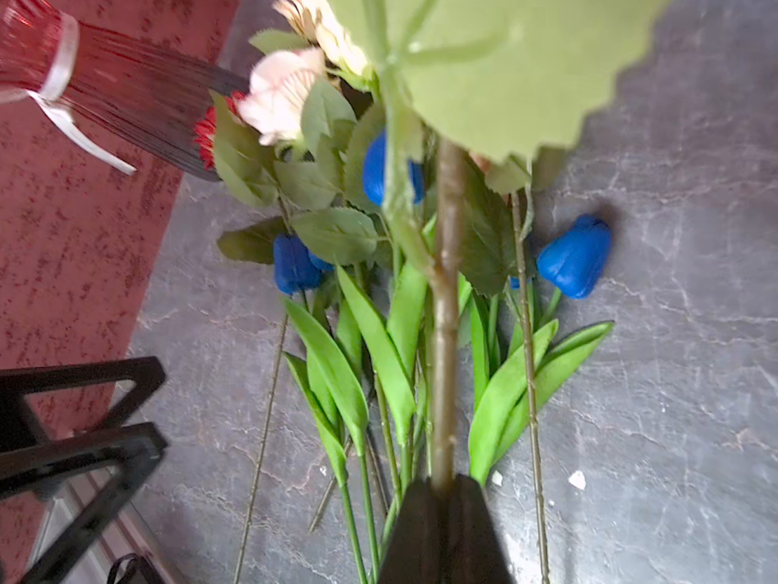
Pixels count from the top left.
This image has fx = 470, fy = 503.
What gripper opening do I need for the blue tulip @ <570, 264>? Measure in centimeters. 2.8 centimeters
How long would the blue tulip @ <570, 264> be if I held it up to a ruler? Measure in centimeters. 4.1 centimeters
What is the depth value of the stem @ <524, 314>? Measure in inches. 10.1 inches
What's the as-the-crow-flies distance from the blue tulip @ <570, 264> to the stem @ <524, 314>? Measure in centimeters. 3.5 centimeters
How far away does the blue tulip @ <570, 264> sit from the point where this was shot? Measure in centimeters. 25.1 centimeters
